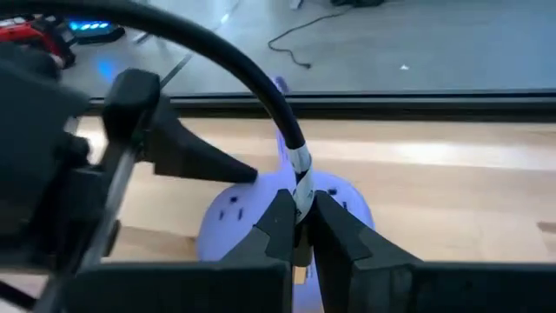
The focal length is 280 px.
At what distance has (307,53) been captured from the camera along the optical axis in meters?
2.08

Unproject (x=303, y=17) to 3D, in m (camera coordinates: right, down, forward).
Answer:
(0.252, -1.258, 2.551)

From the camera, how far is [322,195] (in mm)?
97

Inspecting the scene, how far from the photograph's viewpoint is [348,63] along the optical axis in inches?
74.42

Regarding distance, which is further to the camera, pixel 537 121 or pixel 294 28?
pixel 294 28

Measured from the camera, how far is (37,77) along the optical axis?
0.323 feet

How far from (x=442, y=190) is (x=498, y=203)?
3.3cm

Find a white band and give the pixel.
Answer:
(301, 184)

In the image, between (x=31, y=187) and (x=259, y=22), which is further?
(x=259, y=22)

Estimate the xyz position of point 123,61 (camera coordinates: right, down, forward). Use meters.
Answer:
(-1.364, -0.846, 2.498)

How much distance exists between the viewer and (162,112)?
0.577 ft

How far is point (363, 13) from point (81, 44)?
9.296 feet

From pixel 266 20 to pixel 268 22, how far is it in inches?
1.75

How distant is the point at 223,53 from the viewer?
65mm

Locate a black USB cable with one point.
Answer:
(261, 87)

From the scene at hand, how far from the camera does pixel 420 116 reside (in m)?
0.26

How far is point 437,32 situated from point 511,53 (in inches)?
19.38

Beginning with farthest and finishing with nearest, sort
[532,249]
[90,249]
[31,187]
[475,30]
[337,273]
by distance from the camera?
1. [475,30]
2. [532,249]
3. [90,249]
4. [31,187]
5. [337,273]

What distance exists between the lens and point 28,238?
120mm
